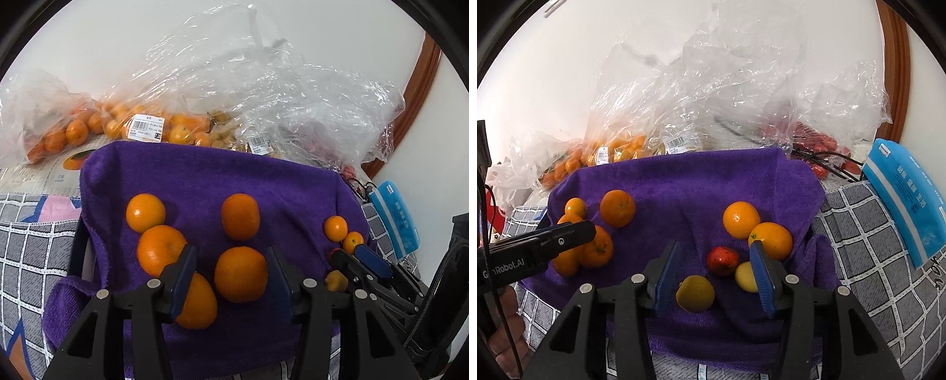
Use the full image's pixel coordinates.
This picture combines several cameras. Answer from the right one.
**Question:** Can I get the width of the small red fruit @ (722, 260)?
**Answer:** 2.4 cm

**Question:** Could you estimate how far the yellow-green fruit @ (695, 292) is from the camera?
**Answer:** 10.8 cm

